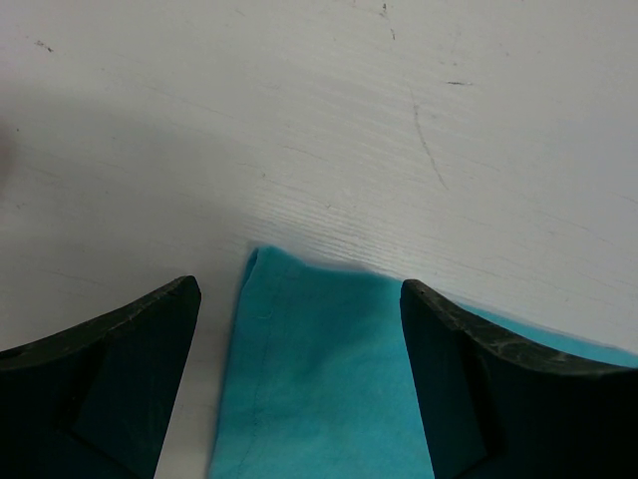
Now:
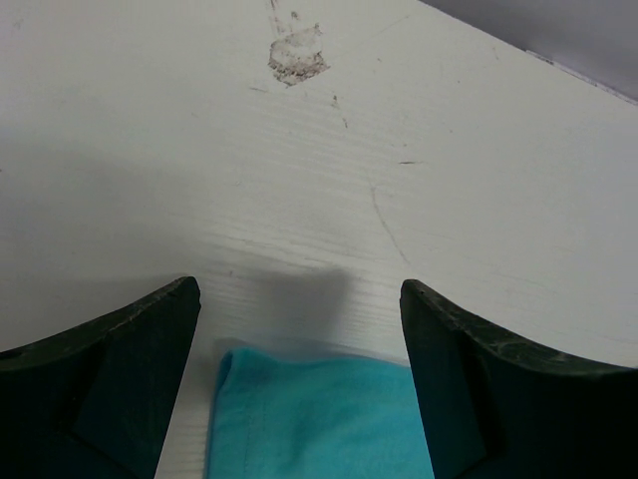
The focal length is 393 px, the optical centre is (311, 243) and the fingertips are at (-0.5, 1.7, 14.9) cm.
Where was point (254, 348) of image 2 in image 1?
[281, 249]
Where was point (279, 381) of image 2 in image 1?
[303, 286]
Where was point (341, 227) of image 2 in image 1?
[380, 143]
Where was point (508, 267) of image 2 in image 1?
[555, 208]
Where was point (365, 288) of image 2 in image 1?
[401, 210]
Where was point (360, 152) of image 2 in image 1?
[406, 66]
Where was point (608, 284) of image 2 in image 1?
out of view
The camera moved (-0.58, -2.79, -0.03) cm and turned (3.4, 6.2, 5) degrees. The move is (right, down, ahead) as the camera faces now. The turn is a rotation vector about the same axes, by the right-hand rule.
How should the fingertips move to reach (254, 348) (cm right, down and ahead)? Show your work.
Same point in image 1: (281, 249)
Lens distortion: small
With the camera's turn undone = (281, 249) rotated by (-3.4, -6.2, -5) degrees = (239, 277)
Shift in y = 277 - 348 = -71 px
Pixels from centre = 277 - 243 = 34 px
Depth = (focal length * move down - pixels from centre * move ahead) / shift = (393 * (-2.79) - 34 * (-0.03)) / (-71) = (-1096.47 - (-1.02)) / (-71) = -1095.45 / (-71) = 15.4 cm
Right of the camera = (x - centre x) * depth / focal length = (254 - 311) * 15.4 / 393 = -2.2 cm
Down from the camera = (y - centre y) * depth / focal length = (348 - 243) * 15.4 / 393 = 4.1 cm
Offset = (right, down, depth) - fingertips = (-2.2, 4.1, 15.4) - (-0.5, 1.7, 14.9) = (-1.7, 2.4, 0.5) cm
Would the fingertips close on that exact spot? no
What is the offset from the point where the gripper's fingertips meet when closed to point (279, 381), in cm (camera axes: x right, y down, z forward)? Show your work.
Same point in image 1: (303, 286)
Lens distortion: small
With the camera's turn undone = (303, 286) rotated by (-3.4, -6.2, -5) degrees = (265, 313)
Shift in y = 313 - 381 = -68 px
Pixels from centre = 313 - 243 = 70 px
Depth = (focal length * move down - pixels from centre * move ahead) / shift = (393 * (-2.79) - 70 * (-0.03)) / (-68) = (-1096.47 - (-2.1)) / (-68) = -1094.37 / (-68) = 16.1 cm
Right of the camera = (x - centre x) * depth / focal length = (279 - 311) * 16.1 / 393 = -1.3 cm
Down from the camera = (y - centre y) * depth / focal length = (381 - 243) * 16.1 / 393 = 5.7 cm
Offset = (right, down, depth) - fingertips = (-1.3, 5.7, 16.1) - (-0.5, 1.7, 14.9) = (-0.8, 4.0, 1.2) cm
Would the fingertips close on that exact spot? no
